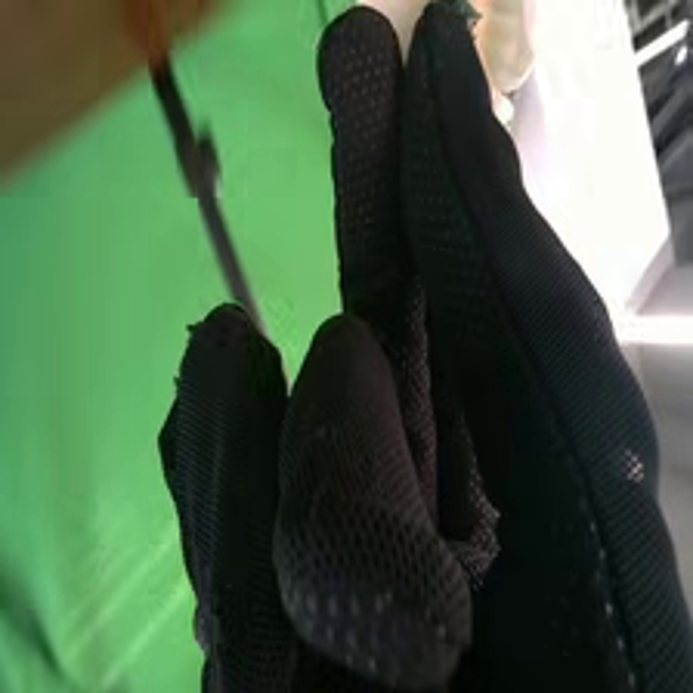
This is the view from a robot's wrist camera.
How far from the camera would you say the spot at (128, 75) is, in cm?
31.8cm
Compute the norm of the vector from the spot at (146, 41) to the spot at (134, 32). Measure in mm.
15mm
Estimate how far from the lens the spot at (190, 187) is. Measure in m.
0.352m
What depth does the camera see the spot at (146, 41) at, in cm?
30.5cm
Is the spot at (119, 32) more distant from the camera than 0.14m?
yes
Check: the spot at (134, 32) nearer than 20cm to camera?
no
